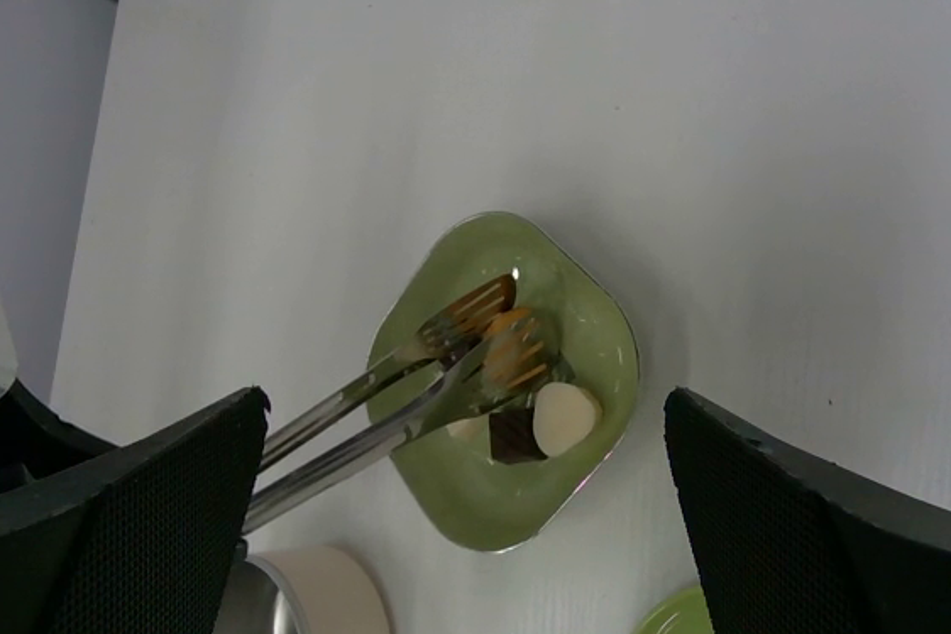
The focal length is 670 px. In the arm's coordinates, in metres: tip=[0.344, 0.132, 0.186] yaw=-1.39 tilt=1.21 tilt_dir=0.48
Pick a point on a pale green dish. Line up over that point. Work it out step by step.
Pale green dish: at (489, 506)
Spot straight below the gripper: (714, 433)
Gap right in the image: about -0.112 m
Gap up in the image: about -0.033 m
Image right, in the arm's axes = (cos(yaw), sin(yaw)) = (cos(-1.39), sin(-1.39)) = (0.180, -0.984)
Image up, in the arm's axes = (-sin(yaw), cos(yaw)) = (0.984, 0.180)
Move = gap right * image right + gap up * image up = -0.112 * (0.180, -0.984) + (-0.033) * (0.984, 0.180) = (-0.053, 0.104) m
New position = tip + move = (0.344, 0.132) + (-0.053, 0.104) = (0.291, 0.236) m
Length of the move = sqrt((-0.053)^2 + 0.104^2) = 0.117 m
Lined up to begin with (within 0.02 m)? 0.117 >= 0.02, so no
